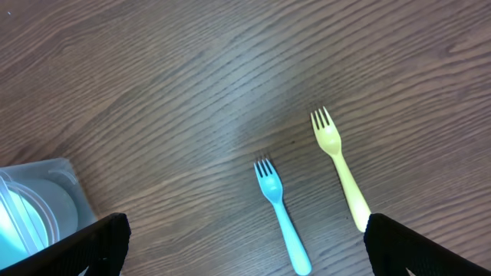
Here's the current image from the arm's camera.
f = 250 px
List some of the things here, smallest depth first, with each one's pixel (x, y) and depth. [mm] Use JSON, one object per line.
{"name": "clear plastic container", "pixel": [43, 203], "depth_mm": 268}
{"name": "yellow fork", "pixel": [327, 135], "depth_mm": 283}
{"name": "blue fork", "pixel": [271, 188], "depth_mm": 295}

